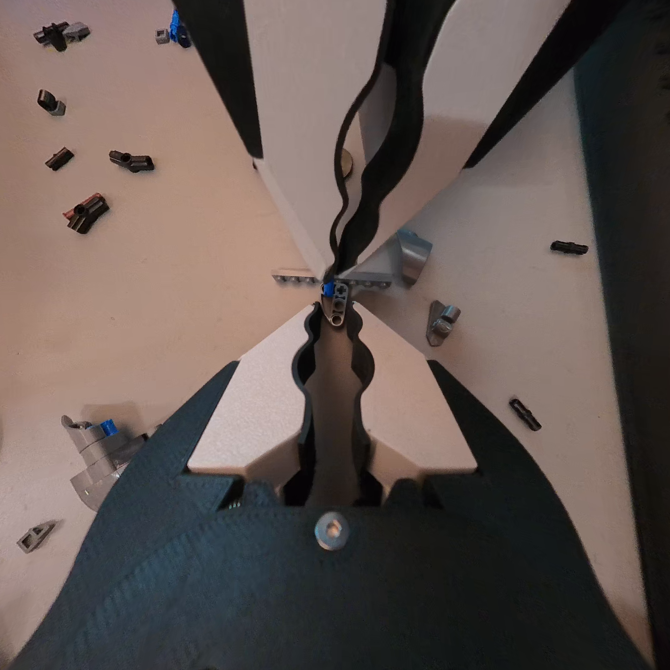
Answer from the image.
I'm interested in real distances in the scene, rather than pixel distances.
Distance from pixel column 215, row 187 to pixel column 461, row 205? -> Roughly 147 mm in a straight line.
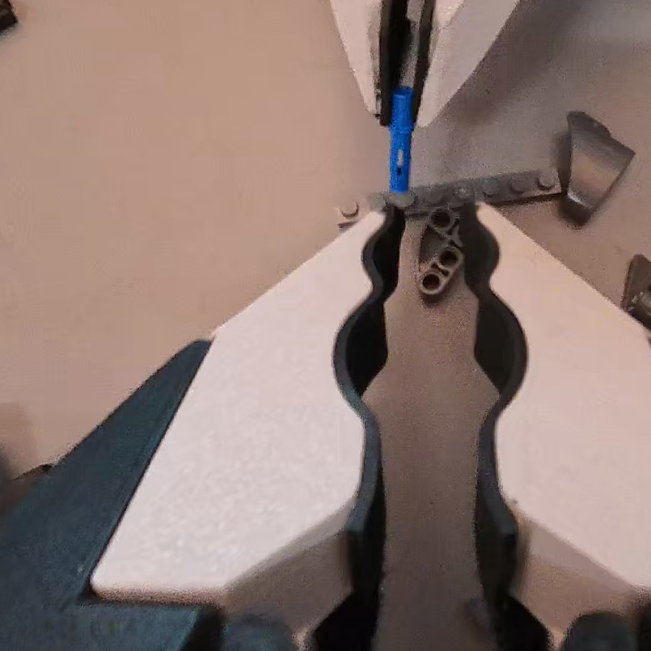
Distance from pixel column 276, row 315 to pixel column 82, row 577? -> Roughly 44 mm in a straight line.
